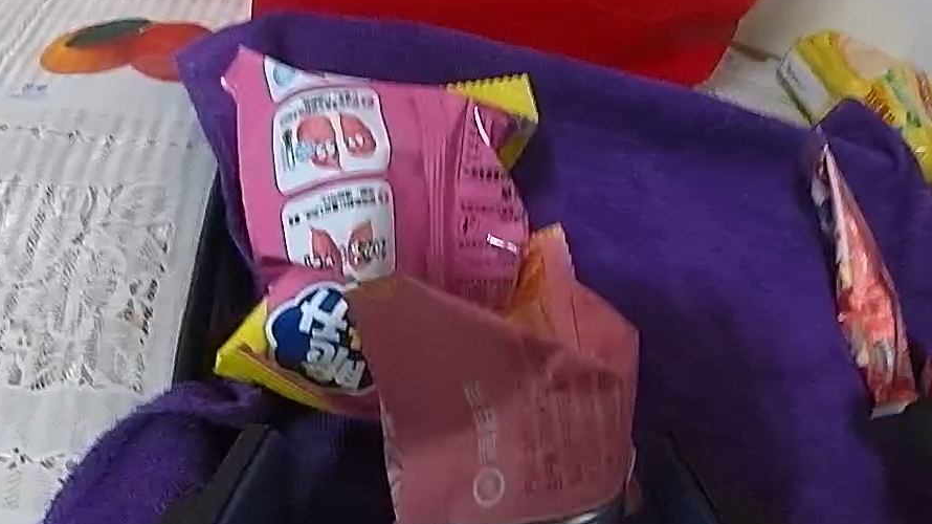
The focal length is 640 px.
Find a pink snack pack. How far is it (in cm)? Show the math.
Position in the image: (360, 178)
Edge pixels: (326, 410), (389, 83)
Apparent size = √((389 − 326)² + (410 − 83)²) = 333 px
True size ≈ 7.6 cm
Distance from the camera = focal length × true size / apparent size = 640 × 7.6 / 333 = 14.6 cm
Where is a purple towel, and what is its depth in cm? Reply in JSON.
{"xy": [680, 197], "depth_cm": 25.7}
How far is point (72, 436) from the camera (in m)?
0.14
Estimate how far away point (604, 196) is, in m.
0.24
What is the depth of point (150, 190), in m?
0.19
